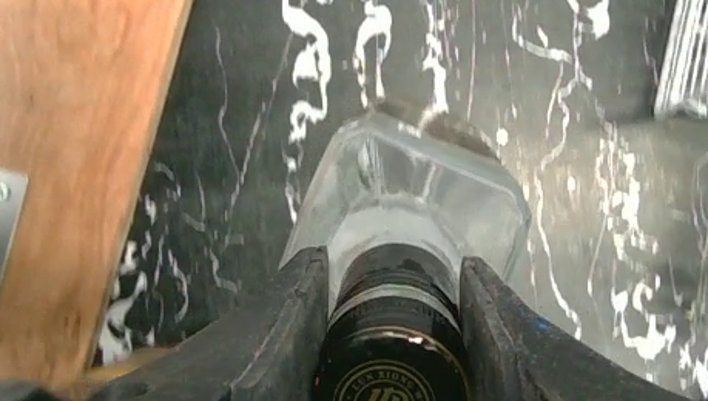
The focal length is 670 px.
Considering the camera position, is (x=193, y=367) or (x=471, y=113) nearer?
(x=193, y=367)

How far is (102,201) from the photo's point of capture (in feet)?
1.308

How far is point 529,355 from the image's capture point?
0.285 ft

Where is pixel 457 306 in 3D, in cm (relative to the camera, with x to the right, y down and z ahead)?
(2.2, 2.2, 13.9)

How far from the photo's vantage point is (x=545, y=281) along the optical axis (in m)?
0.383

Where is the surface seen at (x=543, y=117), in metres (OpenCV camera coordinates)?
(0.113, -0.049, 0.387)

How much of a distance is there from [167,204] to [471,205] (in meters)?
0.248

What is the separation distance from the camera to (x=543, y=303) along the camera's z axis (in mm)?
383

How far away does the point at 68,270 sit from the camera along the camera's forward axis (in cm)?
39.9

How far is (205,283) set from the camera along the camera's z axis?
15.86 inches

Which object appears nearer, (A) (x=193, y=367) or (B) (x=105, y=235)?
(A) (x=193, y=367)

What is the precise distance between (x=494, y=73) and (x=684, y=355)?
0.650 ft

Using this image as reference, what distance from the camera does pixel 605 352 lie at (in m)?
0.378

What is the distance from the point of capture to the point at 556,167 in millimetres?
385

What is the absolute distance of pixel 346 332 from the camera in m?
0.122

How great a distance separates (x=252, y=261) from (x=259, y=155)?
6.3 centimetres

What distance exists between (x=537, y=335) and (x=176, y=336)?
0.341 metres

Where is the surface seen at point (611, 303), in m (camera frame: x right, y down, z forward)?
(0.150, 0.060, 0.379)

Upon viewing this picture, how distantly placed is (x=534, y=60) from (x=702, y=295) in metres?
0.168

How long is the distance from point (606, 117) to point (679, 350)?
0.465ft
